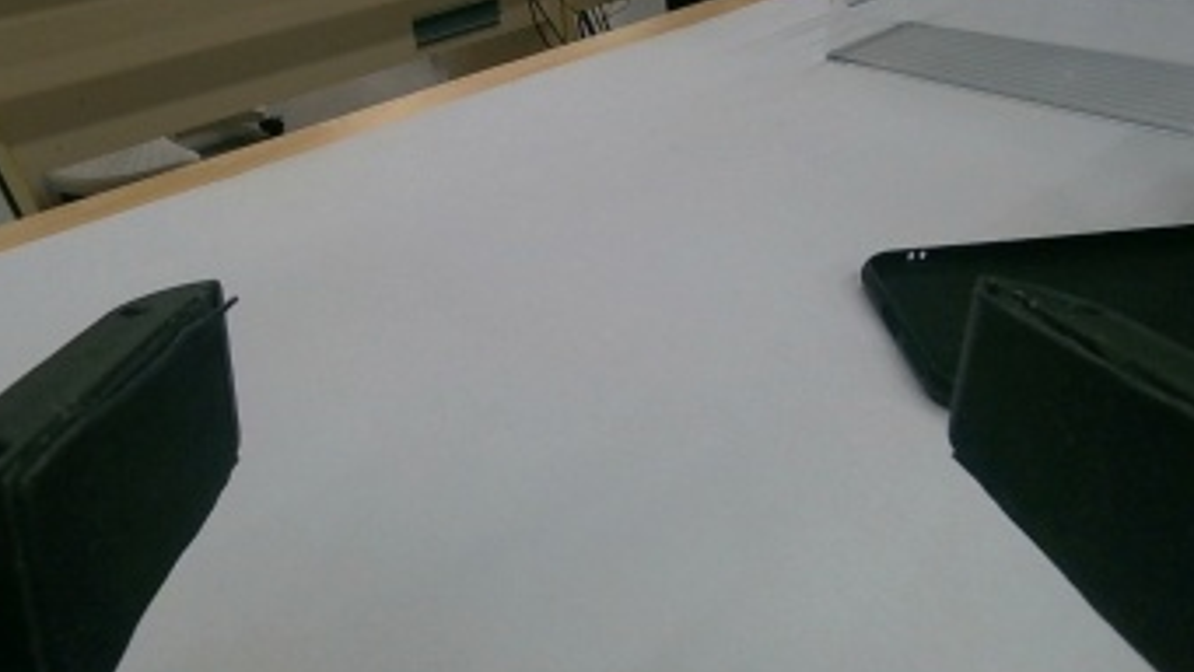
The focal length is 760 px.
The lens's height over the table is 16.4 cm.
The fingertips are 9.8 cm off the table.
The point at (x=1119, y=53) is 3.3 cm above the table.
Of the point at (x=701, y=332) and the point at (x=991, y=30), the point at (x=701, y=332) is lower.
